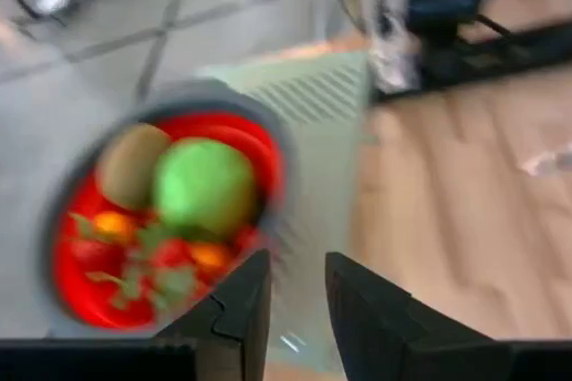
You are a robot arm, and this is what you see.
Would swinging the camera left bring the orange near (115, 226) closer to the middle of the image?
yes
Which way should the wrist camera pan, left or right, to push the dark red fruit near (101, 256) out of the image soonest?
right
